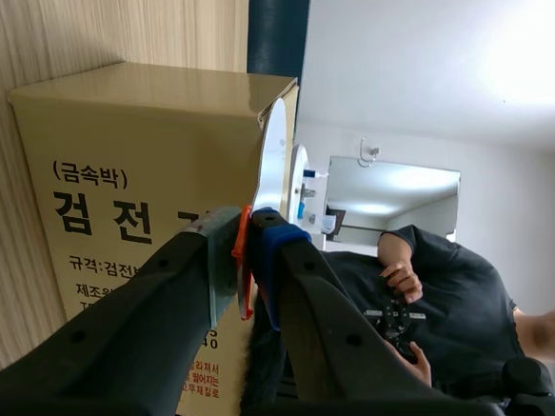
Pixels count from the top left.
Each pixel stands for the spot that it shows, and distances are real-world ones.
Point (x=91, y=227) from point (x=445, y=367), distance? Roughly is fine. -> 104 cm.
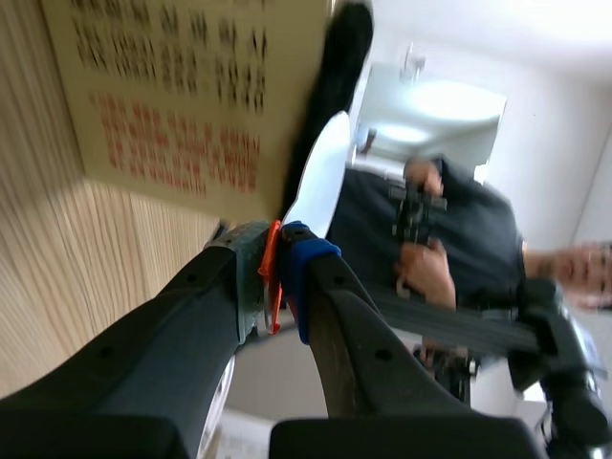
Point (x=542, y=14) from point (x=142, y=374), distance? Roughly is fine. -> 237 cm.
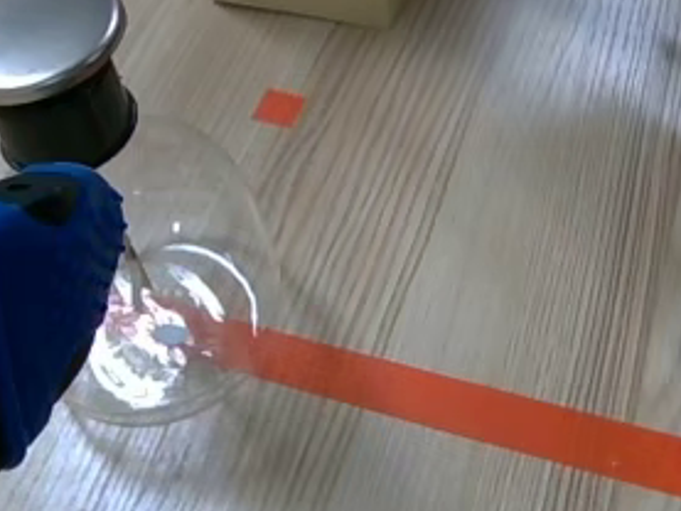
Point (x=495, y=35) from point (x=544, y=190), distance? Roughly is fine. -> 9 cm.
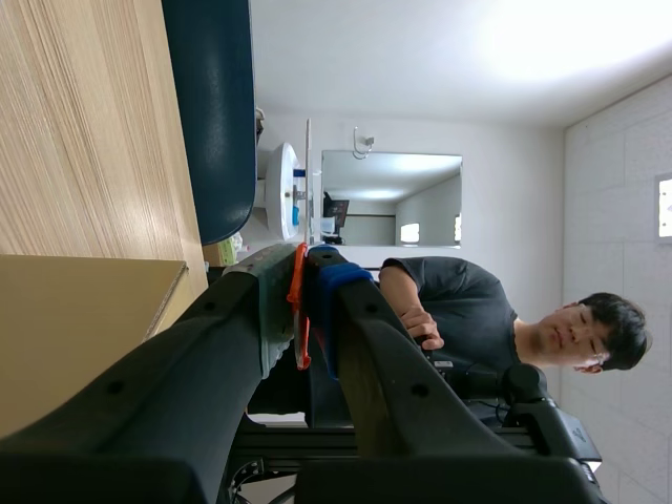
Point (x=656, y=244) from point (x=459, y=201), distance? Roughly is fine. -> 109 cm.
